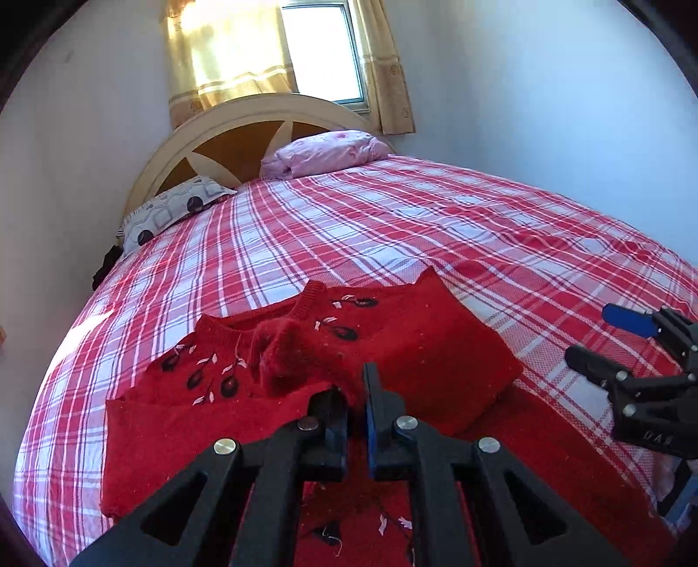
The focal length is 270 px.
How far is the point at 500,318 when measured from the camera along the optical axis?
0.844 feet

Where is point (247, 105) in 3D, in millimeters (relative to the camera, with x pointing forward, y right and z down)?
(1180, -610, -1144)

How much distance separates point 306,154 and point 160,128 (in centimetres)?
102.6

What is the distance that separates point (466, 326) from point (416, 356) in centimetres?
5.2

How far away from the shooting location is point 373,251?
1.391 feet

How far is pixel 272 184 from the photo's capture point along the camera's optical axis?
1.082 m

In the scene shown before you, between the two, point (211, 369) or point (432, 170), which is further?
point (432, 170)

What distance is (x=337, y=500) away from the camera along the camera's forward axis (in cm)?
14.2

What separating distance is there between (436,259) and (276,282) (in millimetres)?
236

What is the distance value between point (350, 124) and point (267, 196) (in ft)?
3.120

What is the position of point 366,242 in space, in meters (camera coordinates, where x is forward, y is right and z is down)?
(0.463, 0.026, -0.101)

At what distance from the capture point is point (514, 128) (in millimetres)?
1293

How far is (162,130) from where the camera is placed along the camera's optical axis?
1077mm

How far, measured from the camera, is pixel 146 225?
0.890 metres

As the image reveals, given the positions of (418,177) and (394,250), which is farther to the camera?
(418,177)

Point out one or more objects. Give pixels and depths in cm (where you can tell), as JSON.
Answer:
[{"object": "red sleeve", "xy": [288, 349]}, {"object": "red-and-white plaid bedspread", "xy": [393, 227], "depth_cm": 49.6}, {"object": "window", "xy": [323, 48]}, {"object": "grey patterned pillow", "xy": [175, 210], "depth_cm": 96.3}, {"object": "pink pillow", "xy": [332, 151], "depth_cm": 112.1}, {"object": "arched headboard", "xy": [244, 140], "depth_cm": 129.5}]

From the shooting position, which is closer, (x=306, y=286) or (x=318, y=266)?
(x=306, y=286)

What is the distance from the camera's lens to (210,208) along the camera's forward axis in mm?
1048
